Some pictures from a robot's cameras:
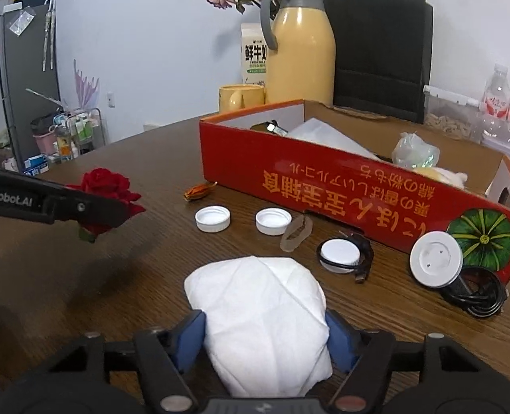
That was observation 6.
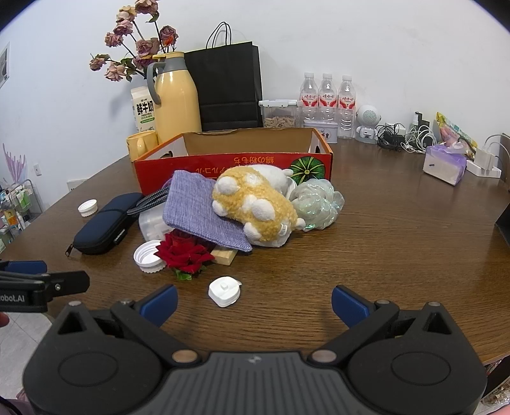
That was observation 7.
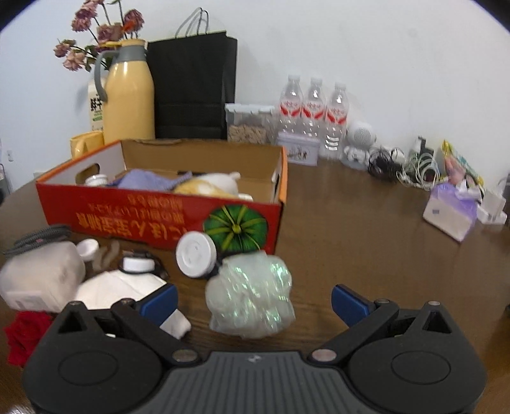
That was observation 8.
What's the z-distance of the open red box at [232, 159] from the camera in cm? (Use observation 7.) 33.7 centimetres
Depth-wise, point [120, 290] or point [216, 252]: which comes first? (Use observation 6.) point [120, 290]
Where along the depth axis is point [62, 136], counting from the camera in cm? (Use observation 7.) 93.0 centimetres
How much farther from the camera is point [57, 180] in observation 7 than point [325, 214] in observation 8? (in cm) 77.1 centimetres
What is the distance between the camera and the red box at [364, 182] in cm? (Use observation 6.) 21.5 centimetres
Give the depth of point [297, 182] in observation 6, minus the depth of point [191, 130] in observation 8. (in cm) -31.0 centimetres
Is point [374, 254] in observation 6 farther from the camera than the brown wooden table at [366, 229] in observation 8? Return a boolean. false
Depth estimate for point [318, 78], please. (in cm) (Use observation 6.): 52.0 centimetres
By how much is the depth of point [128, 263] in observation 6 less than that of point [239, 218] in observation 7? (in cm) 4.0 centimetres
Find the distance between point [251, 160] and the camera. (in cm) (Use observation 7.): 33.5 centimetres
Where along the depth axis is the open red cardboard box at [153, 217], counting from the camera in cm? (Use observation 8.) 21.3 centimetres
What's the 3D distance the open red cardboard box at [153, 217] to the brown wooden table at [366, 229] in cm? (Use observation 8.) 27.6 centimetres
